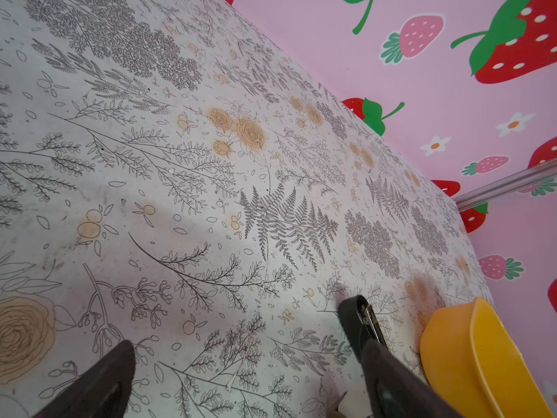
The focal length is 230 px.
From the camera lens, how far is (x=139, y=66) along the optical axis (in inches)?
8.82

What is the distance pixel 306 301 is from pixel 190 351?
0.126 m

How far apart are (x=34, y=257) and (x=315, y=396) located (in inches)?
9.33

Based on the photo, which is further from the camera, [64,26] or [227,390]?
[64,26]

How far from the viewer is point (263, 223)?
24.8cm

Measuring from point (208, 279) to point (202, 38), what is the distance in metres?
0.293

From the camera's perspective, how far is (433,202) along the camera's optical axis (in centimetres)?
65.5

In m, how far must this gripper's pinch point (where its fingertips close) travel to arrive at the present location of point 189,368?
0.093

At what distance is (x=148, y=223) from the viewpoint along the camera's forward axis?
6.75 inches

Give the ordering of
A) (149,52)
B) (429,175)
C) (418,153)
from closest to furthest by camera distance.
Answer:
(149,52) < (418,153) < (429,175)

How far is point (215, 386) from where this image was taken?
158 mm

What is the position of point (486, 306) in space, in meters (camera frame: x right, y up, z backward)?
(0.307, -0.136, -0.383)

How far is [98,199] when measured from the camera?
0.509 ft

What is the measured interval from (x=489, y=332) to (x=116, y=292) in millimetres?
514

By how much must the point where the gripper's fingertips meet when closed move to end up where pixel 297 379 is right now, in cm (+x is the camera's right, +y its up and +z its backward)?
(2.8, -8.6, -11.2)

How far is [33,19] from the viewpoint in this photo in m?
0.174

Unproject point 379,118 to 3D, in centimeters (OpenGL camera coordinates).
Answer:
(23.8, 20.0, -60.3)

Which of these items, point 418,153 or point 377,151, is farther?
point 418,153

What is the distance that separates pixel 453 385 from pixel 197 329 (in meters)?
0.319

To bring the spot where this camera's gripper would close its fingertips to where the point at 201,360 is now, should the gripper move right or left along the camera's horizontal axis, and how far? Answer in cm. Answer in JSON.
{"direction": "left", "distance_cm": 4.3}

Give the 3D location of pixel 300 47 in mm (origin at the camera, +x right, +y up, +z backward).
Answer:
(39, 292, -476)

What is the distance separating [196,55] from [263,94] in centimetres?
10.1

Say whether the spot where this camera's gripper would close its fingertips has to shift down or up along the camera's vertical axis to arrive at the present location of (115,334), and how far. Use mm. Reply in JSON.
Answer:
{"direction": "down", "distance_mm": 19}

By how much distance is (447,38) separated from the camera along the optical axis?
1.565ft

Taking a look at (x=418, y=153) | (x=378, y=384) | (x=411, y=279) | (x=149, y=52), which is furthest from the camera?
(x=418, y=153)

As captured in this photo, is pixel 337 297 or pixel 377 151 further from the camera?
pixel 377 151

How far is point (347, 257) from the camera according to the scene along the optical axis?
12.65 inches
